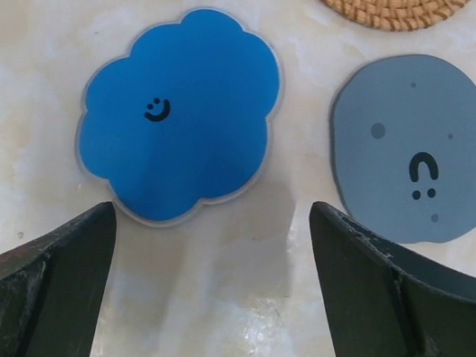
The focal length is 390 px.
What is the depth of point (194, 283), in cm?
15.8
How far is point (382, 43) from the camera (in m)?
0.17
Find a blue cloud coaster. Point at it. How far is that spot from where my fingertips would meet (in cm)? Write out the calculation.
Where the fingertips would meet: pixel (212, 210), depth ≈ 14.9 cm
Blue cloud coaster: pixel (181, 99), depth ≈ 15.5 cm
Forward = object depth - fingertip depth = 15.5 - 14.9 = 0.6 cm
Right of the fingertips ≈ -1.2 cm
Down from the fingertips ≈ -4.3 cm
Straight-line distance = sqrt(forward^2 + right^2 + down^2) = sqrt(0.6^2 + (-1.2)^2 + (-4.3)^2) = 4.5 cm
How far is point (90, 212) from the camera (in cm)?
12.8
